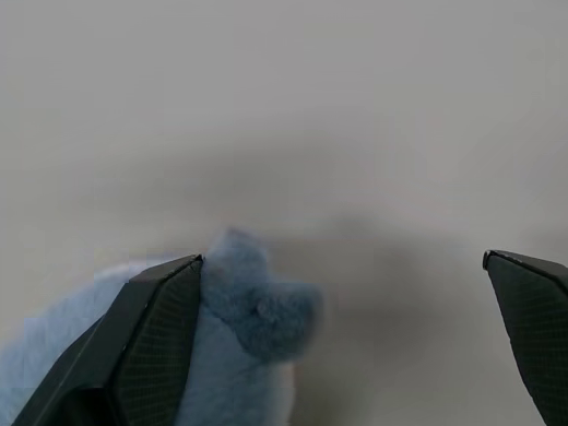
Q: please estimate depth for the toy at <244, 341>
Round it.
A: 9 cm
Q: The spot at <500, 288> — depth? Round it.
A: 10 cm
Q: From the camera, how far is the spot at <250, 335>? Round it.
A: 9 cm
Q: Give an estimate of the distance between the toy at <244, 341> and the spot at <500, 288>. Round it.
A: 6 cm
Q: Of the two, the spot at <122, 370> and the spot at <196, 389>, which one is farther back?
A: The spot at <196, 389>
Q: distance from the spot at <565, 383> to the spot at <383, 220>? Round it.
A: 7 cm
